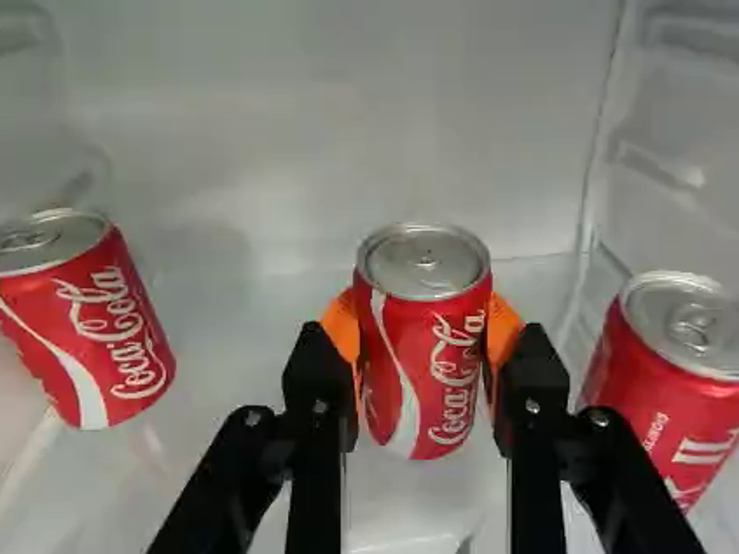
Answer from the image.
Measure the red can located at [55, 278] for me, longest side. Give it in meters. Digits only. -> 0.111
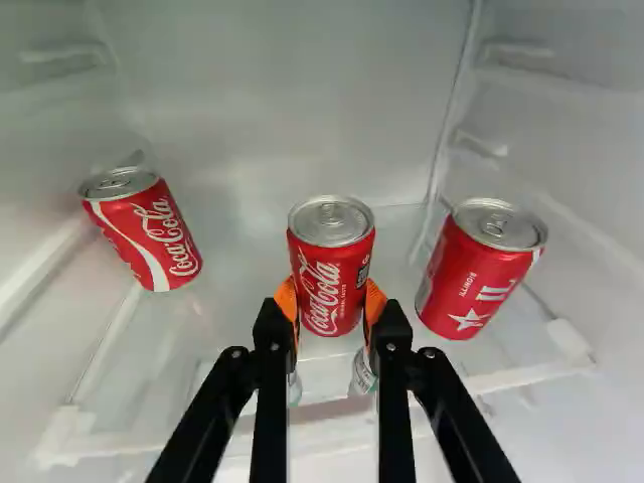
Measure the red metal can located at [128, 200] for me, longest side. Give it in meters. Digits only. -> 0.112
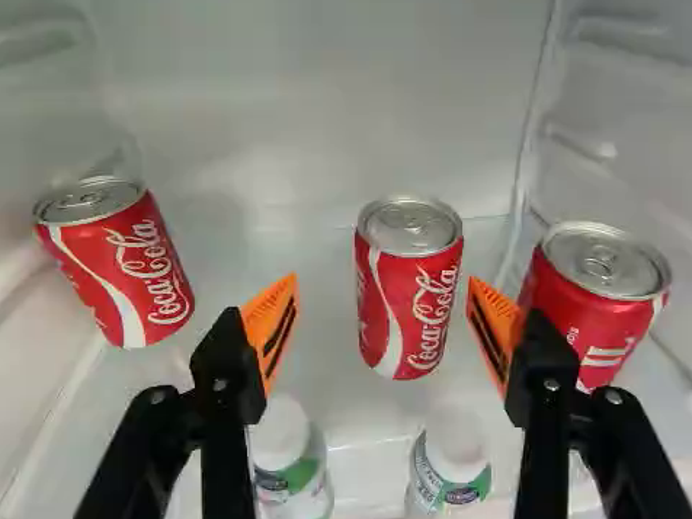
Measure the red drink can located at [409, 234] for me, longest side. Give it in meters. Digits only. -> 0.112
